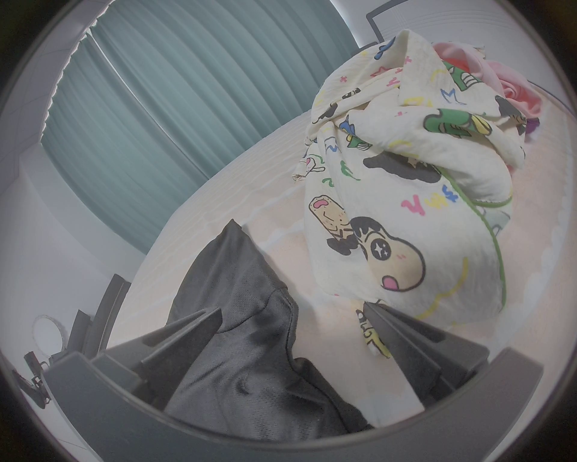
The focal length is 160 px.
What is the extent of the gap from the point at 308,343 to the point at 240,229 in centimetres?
15.5

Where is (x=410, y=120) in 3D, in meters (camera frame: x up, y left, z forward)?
(0.061, -0.067, 0.060)

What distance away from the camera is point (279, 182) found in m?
0.258

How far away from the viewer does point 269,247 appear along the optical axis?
0.163 meters

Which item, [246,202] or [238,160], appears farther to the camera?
[238,160]

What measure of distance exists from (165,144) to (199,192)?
0.802 metres

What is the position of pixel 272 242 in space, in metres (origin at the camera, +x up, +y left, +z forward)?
(-0.013, 0.017, 0.165)

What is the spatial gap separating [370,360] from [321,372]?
1.14 inches

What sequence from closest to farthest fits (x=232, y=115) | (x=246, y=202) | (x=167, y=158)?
(x=246, y=202), (x=232, y=115), (x=167, y=158)

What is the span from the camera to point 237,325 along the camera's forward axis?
108 mm

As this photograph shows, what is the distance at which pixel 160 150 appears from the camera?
106.9cm

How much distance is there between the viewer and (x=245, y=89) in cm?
89.6

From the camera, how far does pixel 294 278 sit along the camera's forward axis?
12.3 cm

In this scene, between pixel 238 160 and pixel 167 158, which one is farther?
pixel 167 158

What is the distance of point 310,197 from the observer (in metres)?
0.146

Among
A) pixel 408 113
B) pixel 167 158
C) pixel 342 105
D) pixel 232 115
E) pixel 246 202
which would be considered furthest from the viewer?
pixel 167 158

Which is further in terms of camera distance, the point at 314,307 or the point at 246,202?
the point at 246,202

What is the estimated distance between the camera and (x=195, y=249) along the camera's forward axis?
28.2 cm

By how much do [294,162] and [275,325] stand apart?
0.887ft

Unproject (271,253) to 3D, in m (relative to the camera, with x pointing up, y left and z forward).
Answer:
(-0.023, 0.017, 0.155)

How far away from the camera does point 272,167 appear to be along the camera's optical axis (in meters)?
0.336

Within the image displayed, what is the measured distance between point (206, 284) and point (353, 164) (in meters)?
0.182

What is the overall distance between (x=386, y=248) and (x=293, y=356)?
0.086 metres
